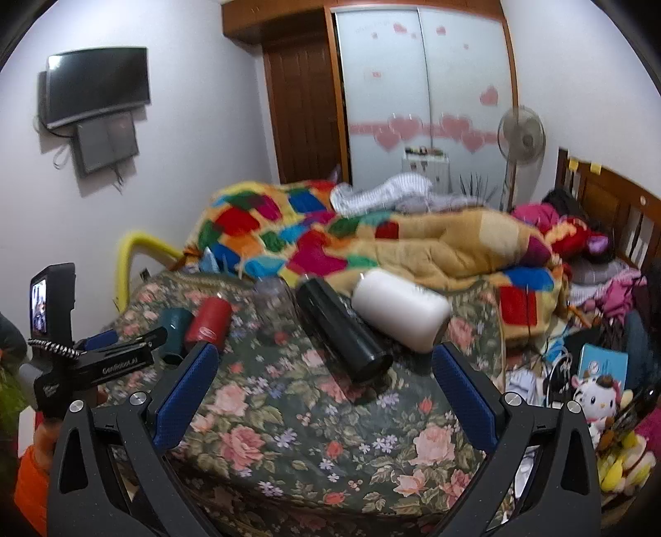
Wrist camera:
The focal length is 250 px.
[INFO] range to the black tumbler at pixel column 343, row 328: 326 mm
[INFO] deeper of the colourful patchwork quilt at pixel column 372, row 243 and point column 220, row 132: point column 220, row 132
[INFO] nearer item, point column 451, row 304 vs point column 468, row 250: point column 451, row 304
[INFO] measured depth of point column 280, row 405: 303 mm
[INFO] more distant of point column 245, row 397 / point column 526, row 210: point column 526, row 210
